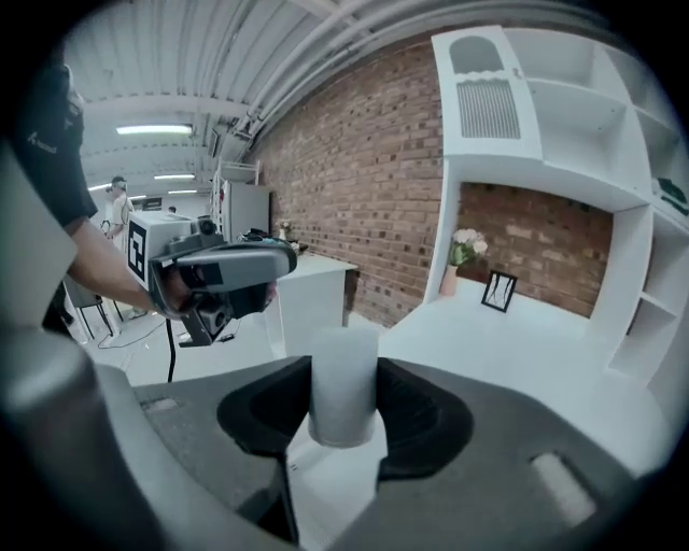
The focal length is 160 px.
> Out of the point at (381, 292) and the point at (411, 175), which one is the farther away?
The point at (381, 292) is deeper.
> Range to the point at (218, 184)? In m, please.
The camera is 2.009 m from the point at (218, 184).
> Find the distance between the point at (433, 158) and the camera. In m, please.
The camera is 0.728 m from the point at (433, 158).
> Need depth of the point at (340, 259) from the camera. In m, please.
The point at (340, 259) sits about 1.362 m away.
> Report the depth value at the point at (334, 137). In m, please.
Maybe 1.202 m.
> From where this photo was taken, how far away is the point at (354, 213)? In m, please.
Roughly 1.184 m.
